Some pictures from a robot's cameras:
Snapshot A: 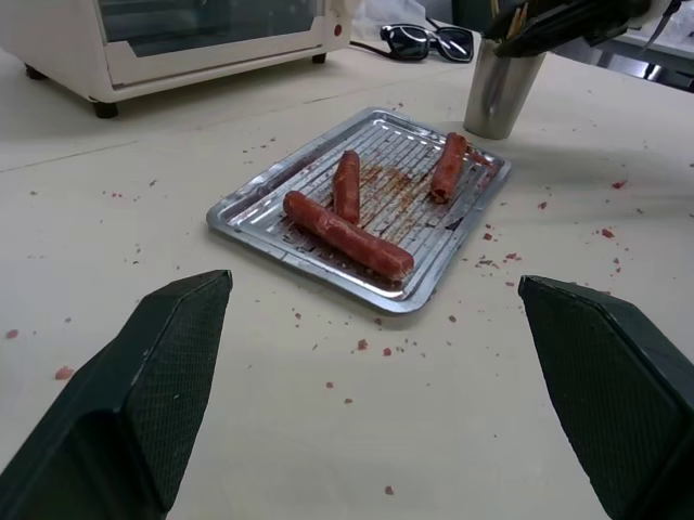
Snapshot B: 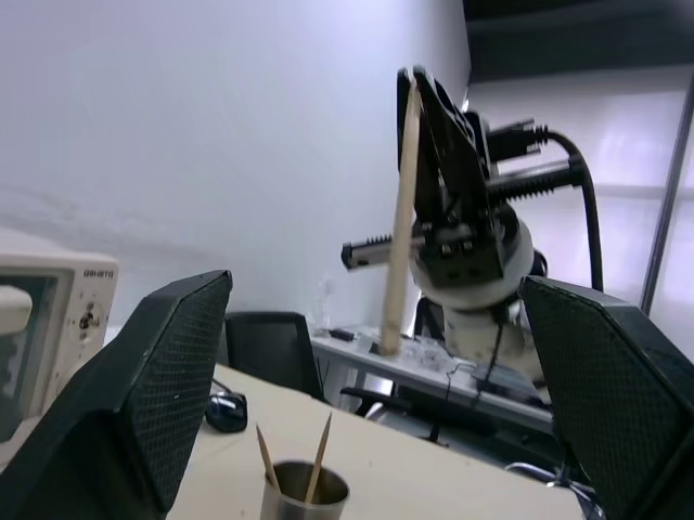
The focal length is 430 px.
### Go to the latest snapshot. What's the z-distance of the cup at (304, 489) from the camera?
344 mm.

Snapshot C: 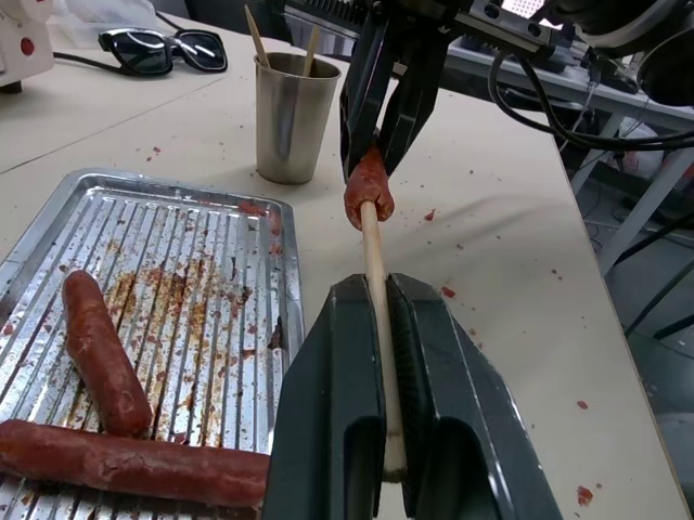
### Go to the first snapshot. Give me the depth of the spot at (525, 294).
100 mm.

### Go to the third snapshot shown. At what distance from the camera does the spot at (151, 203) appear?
279 mm.

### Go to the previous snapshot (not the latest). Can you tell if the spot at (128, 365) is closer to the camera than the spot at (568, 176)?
Yes.

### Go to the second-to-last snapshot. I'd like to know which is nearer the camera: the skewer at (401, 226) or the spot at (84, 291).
The skewer at (401, 226).

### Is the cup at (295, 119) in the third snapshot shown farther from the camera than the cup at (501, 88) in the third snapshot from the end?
No.

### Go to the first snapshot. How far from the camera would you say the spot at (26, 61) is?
400 mm.

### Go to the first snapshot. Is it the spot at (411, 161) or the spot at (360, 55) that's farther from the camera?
The spot at (360, 55).

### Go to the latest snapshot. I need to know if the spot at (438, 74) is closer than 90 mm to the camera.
No.

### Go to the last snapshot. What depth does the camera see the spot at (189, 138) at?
385 mm.

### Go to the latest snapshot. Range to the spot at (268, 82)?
308 mm.

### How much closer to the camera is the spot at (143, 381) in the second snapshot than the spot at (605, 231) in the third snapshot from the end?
251 mm.

